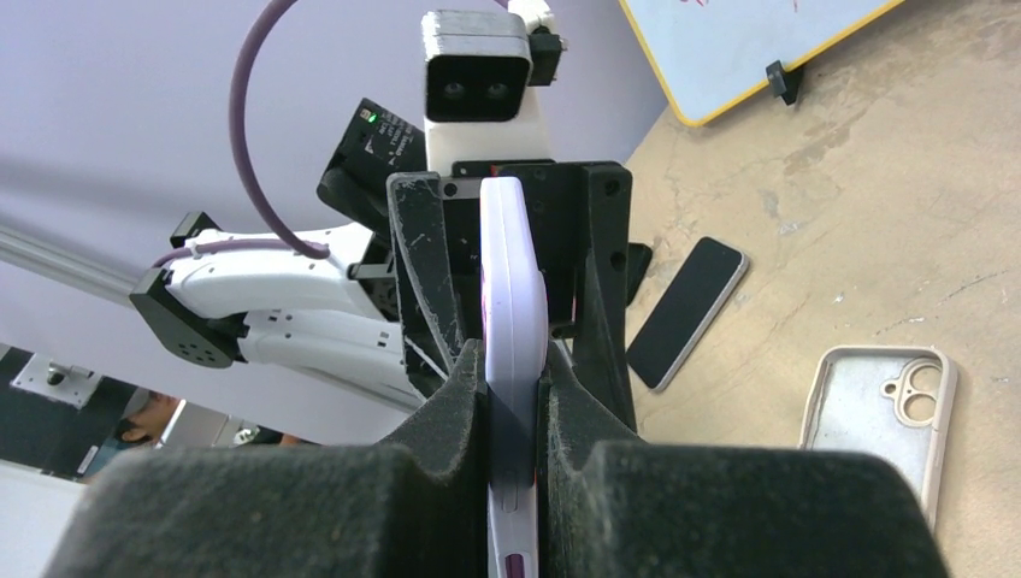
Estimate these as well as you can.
the black phone at pixel x=714, y=267 distance from lens: 18 inches
